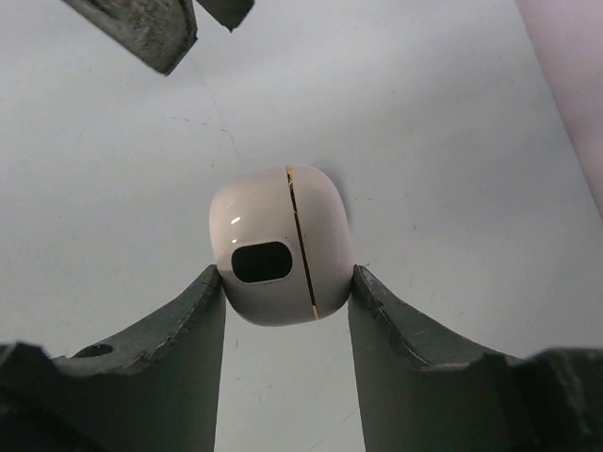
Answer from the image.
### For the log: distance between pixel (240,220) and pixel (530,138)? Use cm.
My estimate is 47.4 cm.

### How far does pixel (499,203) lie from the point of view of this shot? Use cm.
Looks like 46.0 cm.

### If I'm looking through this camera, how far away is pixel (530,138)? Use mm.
About 484 mm.

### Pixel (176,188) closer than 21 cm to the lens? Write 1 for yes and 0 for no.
0

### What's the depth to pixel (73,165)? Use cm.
It's 33.1 cm away.

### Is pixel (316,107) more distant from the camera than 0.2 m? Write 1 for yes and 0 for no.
1

